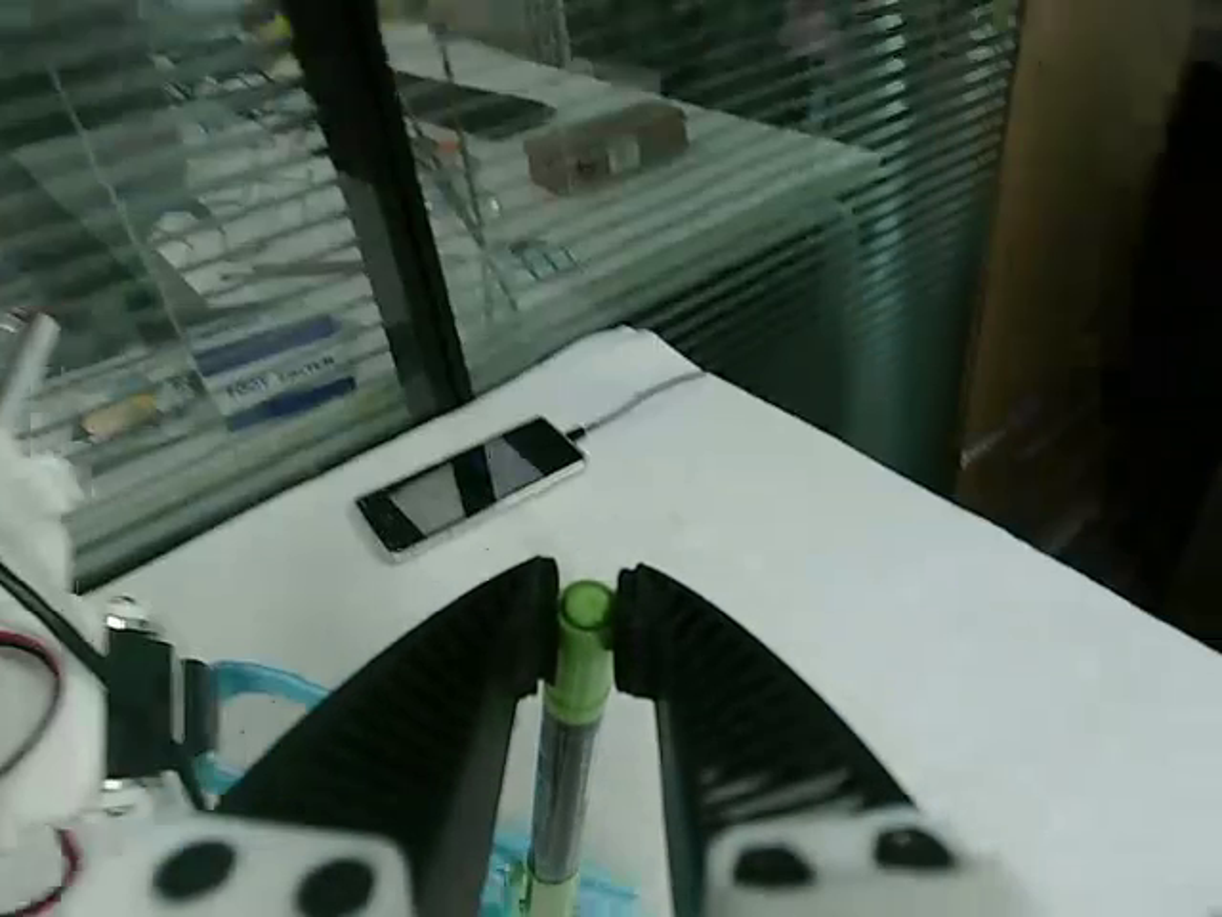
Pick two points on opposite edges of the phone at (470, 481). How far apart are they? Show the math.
Physical span ≈ 16.7 cm
Endpoints: (372, 529), (569, 435)
Apparent span = sqrt((569 - 372)^2 + (529 - 435)^2) = 218 px
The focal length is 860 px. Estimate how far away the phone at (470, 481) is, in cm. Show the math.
Distance from the camera = focal length * physical span / apparent span = 860 * 16.7 / 218 = 65.9 cm
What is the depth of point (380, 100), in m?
0.646
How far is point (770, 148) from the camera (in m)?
0.893
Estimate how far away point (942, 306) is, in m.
1.178
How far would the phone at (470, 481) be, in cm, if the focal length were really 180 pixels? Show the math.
Distance from the camera = focal length * physical span / apparent span = 180 * 16.7 / 218 = 13.8 cm
